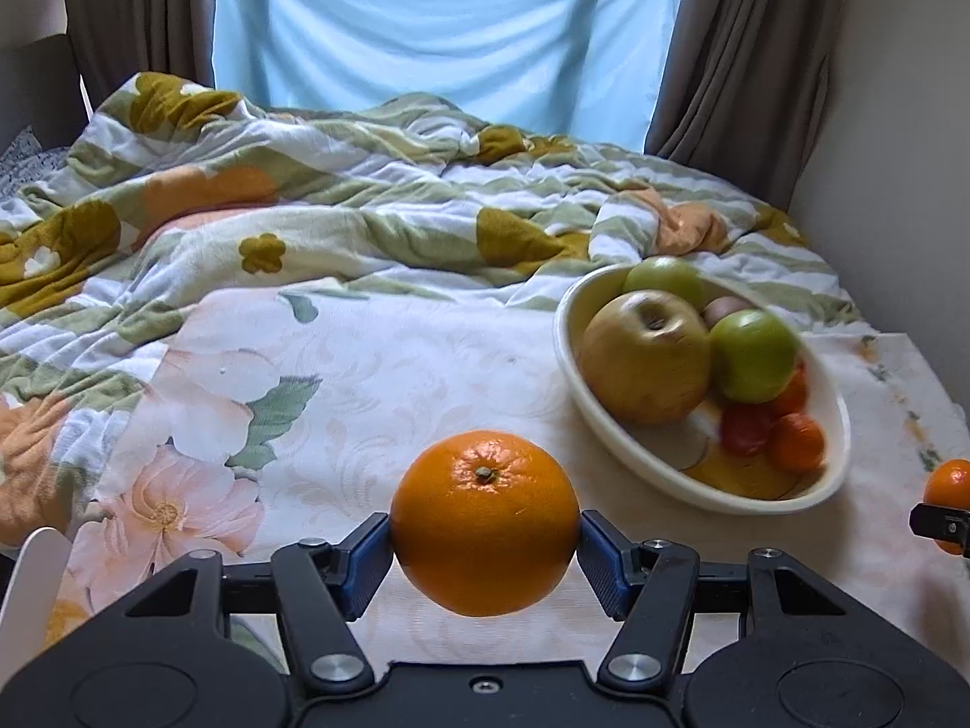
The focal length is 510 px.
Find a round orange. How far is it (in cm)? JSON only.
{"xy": [483, 510], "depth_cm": 12.3}
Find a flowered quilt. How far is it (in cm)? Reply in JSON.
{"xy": [187, 190], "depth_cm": 64.3}
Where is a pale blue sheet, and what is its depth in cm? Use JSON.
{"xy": [547, 35], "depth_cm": 111.2}
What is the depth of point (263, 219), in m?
0.623
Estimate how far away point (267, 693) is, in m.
0.052
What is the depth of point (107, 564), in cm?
17.3
